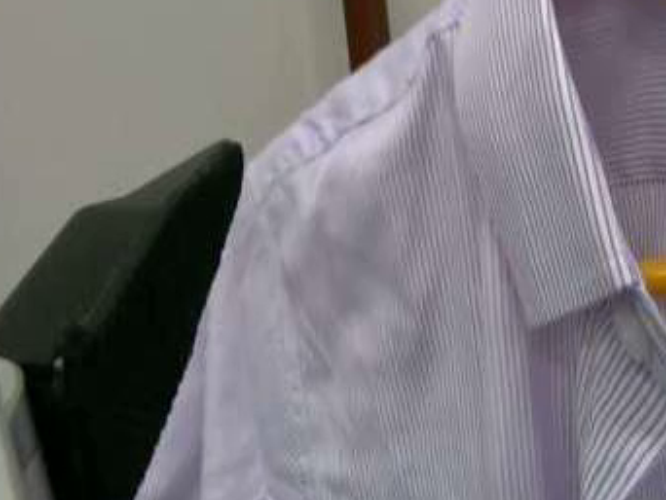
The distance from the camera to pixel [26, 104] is 53cm.
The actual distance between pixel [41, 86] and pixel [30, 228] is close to 8cm.
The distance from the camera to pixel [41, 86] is 54cm.
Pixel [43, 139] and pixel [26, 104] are 2cm apart.
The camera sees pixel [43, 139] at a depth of 54cm.
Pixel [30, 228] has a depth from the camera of 54cm.
